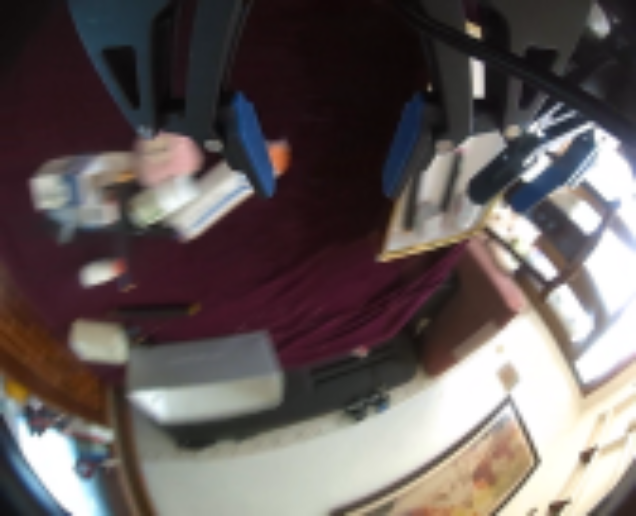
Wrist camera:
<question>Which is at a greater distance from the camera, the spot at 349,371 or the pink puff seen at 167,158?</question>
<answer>spot at 349,371</answer>
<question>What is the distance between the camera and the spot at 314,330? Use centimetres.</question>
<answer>50.5</answer>
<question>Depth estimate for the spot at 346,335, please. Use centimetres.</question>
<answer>59.5</answer>
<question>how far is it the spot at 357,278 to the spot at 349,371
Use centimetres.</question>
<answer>119.3</answer>
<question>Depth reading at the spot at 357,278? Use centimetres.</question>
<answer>42.3</answer>
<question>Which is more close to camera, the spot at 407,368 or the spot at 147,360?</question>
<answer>spot at 147,360</answer>
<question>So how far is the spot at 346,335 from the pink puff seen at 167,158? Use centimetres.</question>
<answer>55.2</answer>
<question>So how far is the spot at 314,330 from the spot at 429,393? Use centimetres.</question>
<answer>165.0</answer>
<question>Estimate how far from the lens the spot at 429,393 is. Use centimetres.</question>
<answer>159.5</answer>
